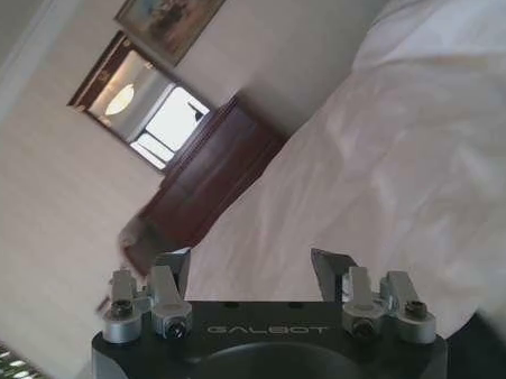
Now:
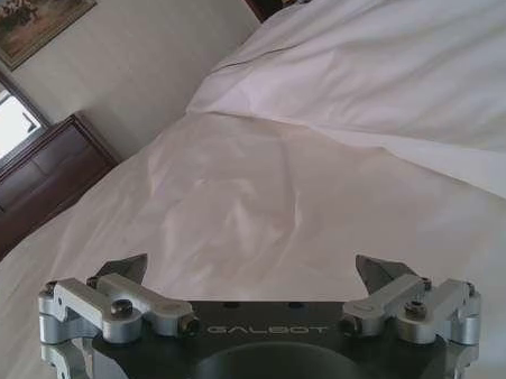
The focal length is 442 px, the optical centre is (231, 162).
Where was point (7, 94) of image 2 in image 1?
[171, 89]
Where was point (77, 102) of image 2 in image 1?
[237, 83]
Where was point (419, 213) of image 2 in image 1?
out of view
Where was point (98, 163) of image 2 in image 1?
[265, 138]
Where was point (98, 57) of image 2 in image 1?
[247, 36]
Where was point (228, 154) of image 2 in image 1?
[428, 99]
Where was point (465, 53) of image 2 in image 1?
out of view
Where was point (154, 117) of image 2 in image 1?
[310, 83]
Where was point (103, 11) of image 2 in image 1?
out of view
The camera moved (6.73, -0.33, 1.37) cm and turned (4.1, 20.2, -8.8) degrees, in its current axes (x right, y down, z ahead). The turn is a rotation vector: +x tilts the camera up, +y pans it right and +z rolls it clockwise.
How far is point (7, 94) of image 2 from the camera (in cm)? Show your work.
In image 1: (171, 89)
Lens distortion: small
Corrected for the turn = (171, 89) rotated by (-4.1, -20.2, 8.8) degrees = (10, 93)
Shift in x = 10 - 7 = 3 px, too small to triangulate
Estimated depth ≈ 315.8 cm
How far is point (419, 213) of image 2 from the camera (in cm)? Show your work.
In image 1: out of view, so can't triangulate
Estimated depth ≈ 33.4 cm
